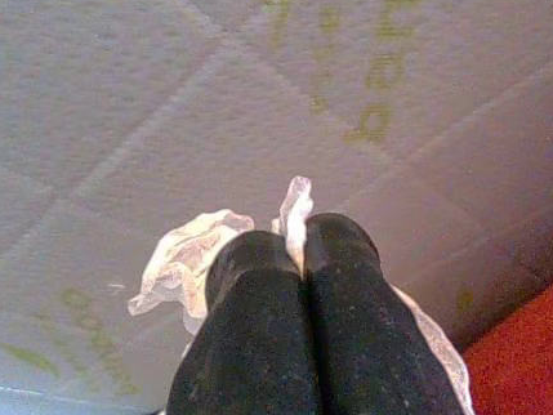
How far does the camera sit from pixel 475,154? 253 millimetres.
Quick sanity check: pixel 508,35 more than 100 millimetres out from the camera? Yep.
Can you see whether pixel 90,72 or pixel 106,242 is farther from the camera? Pixel 106,242.
What's the distance from my viewpoint to pixel 190,63? 185 millimetres.
What's the distance from my viewpoint to pixel 404,151? 243 millimetres.
From this vantage point, how far off is pixel 535,282? 390 millimetres.
How far is it from pixel 475,154 over to pixel 106,242? 186 millimetres.
